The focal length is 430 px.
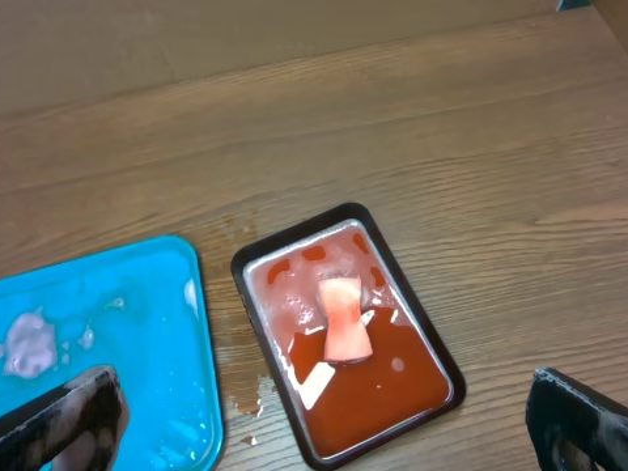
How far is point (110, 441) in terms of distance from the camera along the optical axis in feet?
0.31

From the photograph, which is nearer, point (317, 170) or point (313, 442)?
point (313, 442)

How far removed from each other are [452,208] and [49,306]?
55.4 centimetres

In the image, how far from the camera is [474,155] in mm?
604

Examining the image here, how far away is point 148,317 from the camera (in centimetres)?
54.6

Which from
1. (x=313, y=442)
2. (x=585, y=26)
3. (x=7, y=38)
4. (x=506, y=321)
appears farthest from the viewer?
(x=585, y=26)

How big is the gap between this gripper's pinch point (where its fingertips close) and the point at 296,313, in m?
0.43

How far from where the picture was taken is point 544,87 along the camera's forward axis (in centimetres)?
64.5

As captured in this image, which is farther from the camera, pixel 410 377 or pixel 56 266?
pixel 56 266

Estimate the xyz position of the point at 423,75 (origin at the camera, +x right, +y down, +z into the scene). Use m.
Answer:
(0.178, -0.260, 0.681)

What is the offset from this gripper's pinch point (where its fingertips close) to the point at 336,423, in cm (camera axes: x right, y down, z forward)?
(2.4, 17.2, 37.0)

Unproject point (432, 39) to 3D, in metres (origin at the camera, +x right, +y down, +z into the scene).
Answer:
(0.202, -0.332, 0.712)

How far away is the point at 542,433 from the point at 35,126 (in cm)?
84.7

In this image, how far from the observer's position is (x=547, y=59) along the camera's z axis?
0.67 metres

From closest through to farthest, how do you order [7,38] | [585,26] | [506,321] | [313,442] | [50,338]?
[313,442], [506,321], [50,338], [7,38], [585,26]

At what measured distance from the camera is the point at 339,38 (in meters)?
0.70

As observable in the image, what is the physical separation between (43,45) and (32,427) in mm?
747

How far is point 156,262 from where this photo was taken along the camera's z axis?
1.899 feet

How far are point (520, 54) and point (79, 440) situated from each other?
0.78 meters

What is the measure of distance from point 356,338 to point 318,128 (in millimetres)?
334

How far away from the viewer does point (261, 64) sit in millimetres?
726

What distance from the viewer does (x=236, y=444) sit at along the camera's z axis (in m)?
0.47

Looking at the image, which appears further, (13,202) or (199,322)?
(13,202)

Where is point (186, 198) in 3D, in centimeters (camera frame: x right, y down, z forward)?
(-18.6, -5.5, 62.4)

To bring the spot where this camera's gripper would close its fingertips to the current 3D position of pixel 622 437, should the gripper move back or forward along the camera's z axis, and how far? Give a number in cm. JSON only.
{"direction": "back", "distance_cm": 2.9}

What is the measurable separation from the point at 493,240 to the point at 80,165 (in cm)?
62.5

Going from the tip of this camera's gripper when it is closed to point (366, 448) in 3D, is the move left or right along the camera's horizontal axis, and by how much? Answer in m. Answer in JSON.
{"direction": "right", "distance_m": 0.055}
